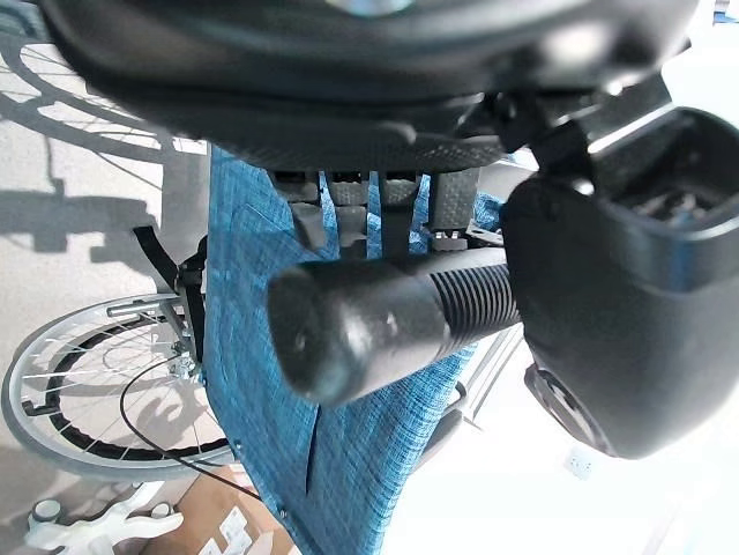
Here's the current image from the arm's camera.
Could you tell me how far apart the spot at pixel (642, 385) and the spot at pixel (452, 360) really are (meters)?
0.147 m
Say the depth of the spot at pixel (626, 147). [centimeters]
5.8 cm
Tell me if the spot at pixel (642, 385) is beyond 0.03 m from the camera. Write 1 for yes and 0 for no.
1
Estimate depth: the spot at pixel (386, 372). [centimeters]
8.4 cm
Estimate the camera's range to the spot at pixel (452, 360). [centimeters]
20.7 cm
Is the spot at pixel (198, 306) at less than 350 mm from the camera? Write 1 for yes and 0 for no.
0
